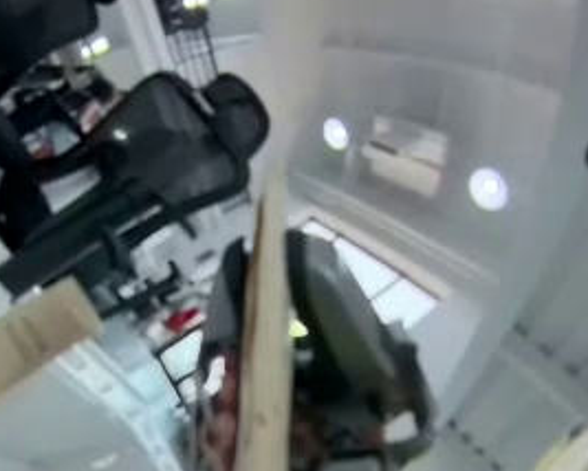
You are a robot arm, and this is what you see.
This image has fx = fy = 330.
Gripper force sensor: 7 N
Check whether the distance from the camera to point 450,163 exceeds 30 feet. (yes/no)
no
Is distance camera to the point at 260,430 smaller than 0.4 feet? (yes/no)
yes
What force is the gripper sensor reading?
The gripper force sensor reads 7 N.
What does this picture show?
It is a blurry, tilted view of a cluttered indoor space with black chairs, a cardboard box, bright windows and ceiling lights.
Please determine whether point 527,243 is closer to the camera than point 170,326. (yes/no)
yes
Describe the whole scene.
The camera is tilted in a cluttered room, with dark gripper parts and a long pale beige strip in the lower middle. Black chairs and assorted clutter fill the left side, along with a brown cardboard box. On the right are pale surfaces, two round lights and a white boxy unit, with bright window-like panes near the middle.
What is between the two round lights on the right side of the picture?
A white, boxy unit is between the two round lights.
